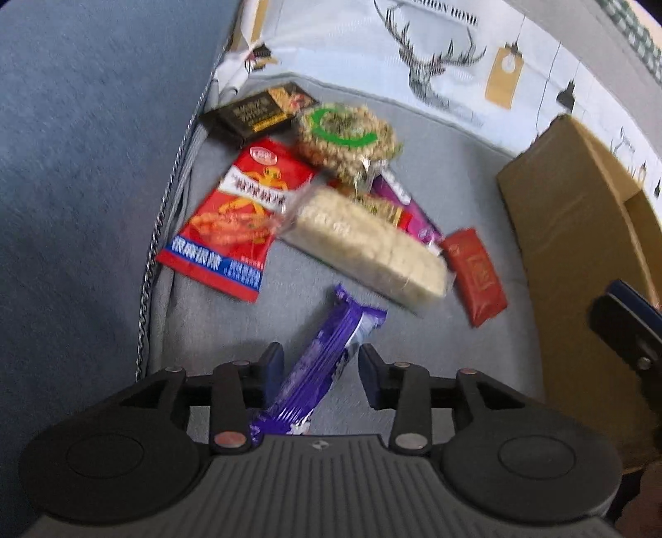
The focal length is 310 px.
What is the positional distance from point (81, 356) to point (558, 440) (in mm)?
135

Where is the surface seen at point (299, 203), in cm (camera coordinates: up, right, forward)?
(4.5, -1.4, 18.5)

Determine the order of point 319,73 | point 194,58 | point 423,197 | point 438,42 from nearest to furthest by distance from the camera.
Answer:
1. point 194,58
2. point 423,197
3. point 319,73
4. point 438,42

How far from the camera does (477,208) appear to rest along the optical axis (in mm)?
284

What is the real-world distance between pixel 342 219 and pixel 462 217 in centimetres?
14.8

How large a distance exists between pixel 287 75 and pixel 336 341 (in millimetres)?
296

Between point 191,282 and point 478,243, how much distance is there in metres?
0.230

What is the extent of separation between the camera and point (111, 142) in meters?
0.079

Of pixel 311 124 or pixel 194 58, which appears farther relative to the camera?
pixel 311 124

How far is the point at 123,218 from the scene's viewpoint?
0.100m

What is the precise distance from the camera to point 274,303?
0.604 feet

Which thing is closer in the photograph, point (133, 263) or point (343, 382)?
point (133, 263)

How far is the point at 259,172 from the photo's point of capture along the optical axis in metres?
0.216

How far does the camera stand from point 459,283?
228 millimetres

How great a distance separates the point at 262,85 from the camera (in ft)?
0.901

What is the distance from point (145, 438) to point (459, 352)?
8.34 inches

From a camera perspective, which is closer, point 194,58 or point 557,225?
point 194,58

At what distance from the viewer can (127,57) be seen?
7.9 cm

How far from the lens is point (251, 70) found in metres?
0.282

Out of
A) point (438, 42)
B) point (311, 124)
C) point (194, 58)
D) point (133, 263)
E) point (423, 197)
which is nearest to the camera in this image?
point (133, 263)

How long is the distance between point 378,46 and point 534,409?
0.461 metres

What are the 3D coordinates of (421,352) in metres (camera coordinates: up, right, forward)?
(-0.052, 0.068, 0.200)

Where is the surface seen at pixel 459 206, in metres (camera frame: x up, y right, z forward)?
(0.069, 0.135, 0.276)
